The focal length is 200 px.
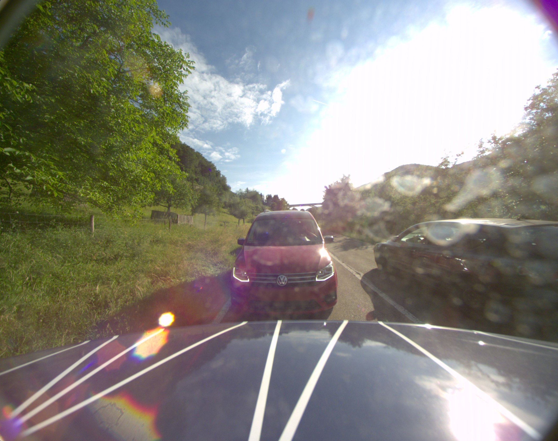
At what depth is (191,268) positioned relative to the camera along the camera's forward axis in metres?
6.24

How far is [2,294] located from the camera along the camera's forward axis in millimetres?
3134

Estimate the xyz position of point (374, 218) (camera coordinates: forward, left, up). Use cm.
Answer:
(1590, -768, 31)

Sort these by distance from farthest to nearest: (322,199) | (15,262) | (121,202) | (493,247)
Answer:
(322,199), (121,202), (15,262), (493,247)

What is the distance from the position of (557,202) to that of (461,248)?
14.5 ft

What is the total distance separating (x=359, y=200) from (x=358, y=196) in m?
3.45

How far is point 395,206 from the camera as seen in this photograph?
15.6 metres

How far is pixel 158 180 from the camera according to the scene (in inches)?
370

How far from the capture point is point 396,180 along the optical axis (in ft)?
67.0

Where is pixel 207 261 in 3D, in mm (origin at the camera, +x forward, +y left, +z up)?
(7479, 2785, -1475)

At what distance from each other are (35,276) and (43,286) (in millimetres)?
266

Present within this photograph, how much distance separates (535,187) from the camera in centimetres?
511

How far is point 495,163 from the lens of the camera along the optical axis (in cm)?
805

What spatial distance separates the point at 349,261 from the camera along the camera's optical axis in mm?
7524

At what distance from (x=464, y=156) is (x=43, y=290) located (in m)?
13.2

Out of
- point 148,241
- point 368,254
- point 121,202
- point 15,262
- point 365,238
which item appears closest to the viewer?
point 15,262

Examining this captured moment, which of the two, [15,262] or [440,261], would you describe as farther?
[15,262]

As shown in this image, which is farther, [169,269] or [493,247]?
[169,269]

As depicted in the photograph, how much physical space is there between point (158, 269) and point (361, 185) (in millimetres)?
32330

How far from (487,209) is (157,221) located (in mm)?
19009

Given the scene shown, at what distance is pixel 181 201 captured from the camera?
55.9 feet

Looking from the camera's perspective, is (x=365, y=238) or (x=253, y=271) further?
(x=365, y=238)

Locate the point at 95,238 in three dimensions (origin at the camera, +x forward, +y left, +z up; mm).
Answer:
(6110, 5767, -483)
